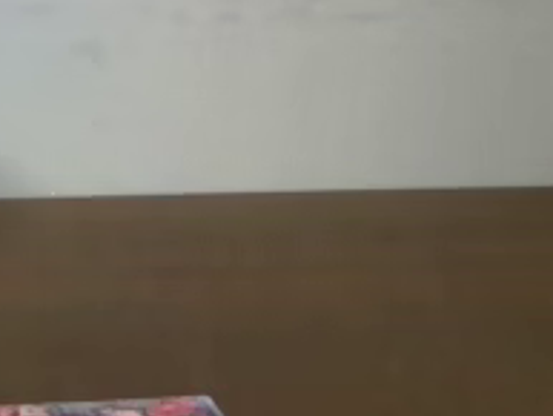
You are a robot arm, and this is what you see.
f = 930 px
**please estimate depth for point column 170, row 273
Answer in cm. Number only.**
52.8

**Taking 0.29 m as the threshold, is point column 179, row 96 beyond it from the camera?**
yep

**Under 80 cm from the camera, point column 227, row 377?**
yep

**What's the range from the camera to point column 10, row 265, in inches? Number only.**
21.2

